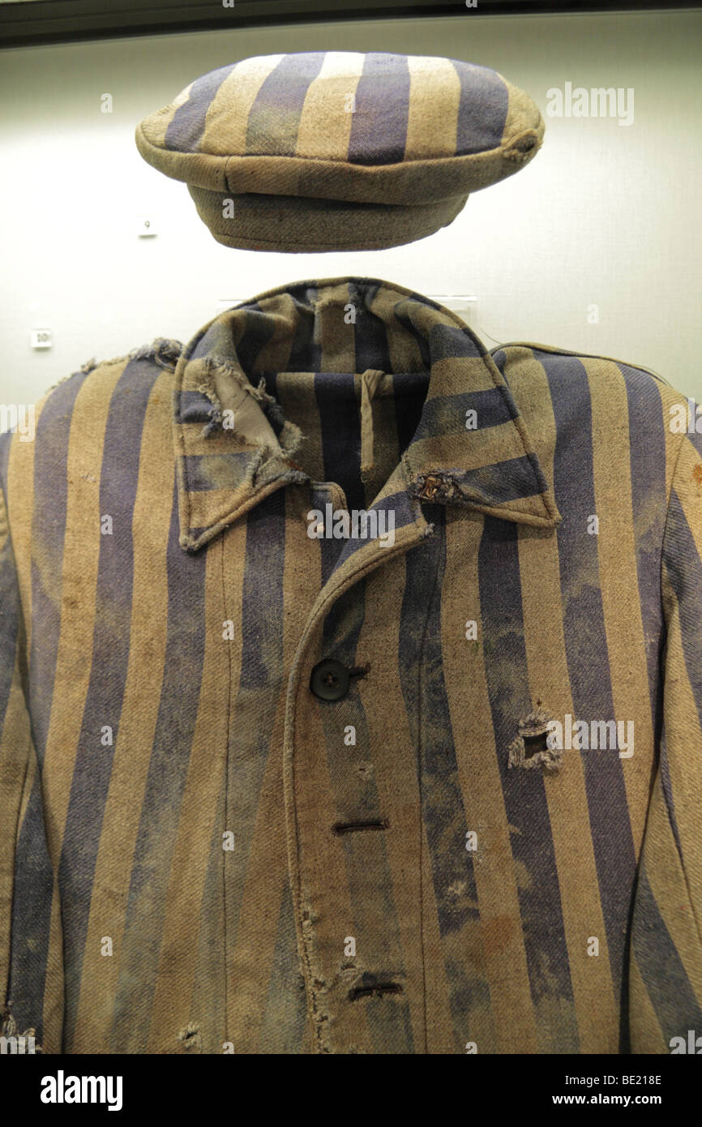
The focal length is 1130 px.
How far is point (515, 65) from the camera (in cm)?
74.0
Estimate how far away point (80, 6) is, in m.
0.727
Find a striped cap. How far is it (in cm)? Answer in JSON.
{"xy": [340, 146], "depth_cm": 68.4}
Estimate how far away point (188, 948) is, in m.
0.791
